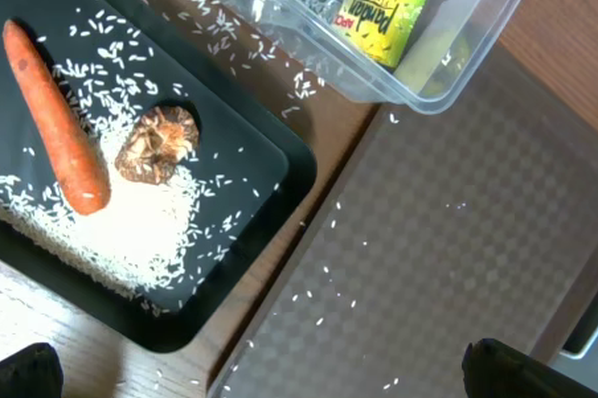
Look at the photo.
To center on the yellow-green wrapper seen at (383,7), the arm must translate right.
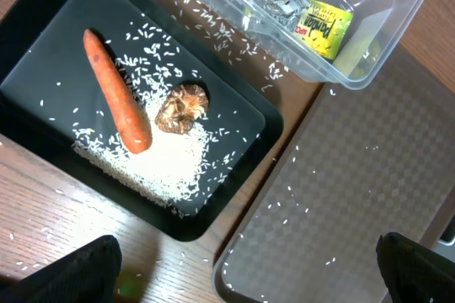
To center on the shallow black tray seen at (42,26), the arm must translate left.
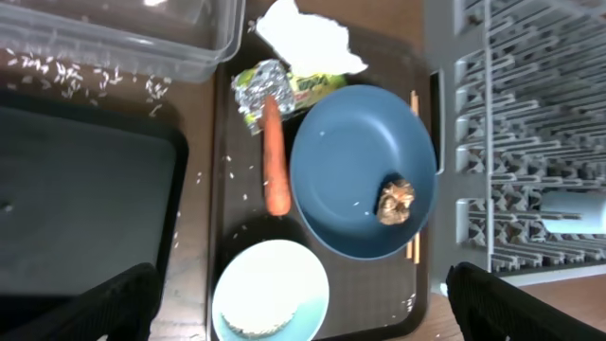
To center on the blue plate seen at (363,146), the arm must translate right.
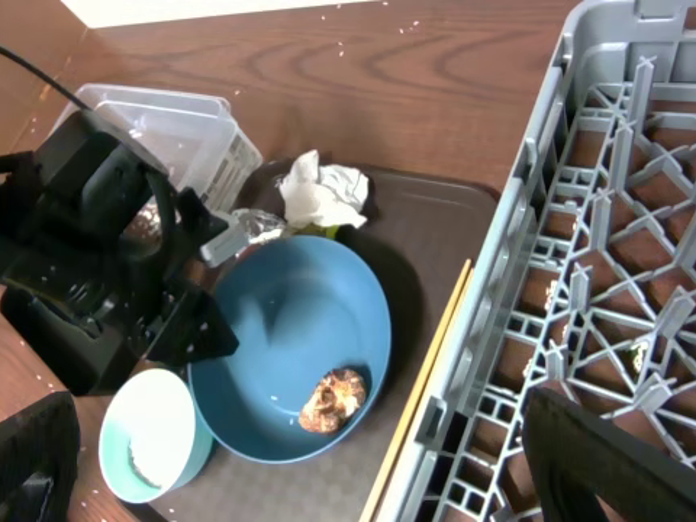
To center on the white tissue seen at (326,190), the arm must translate right.
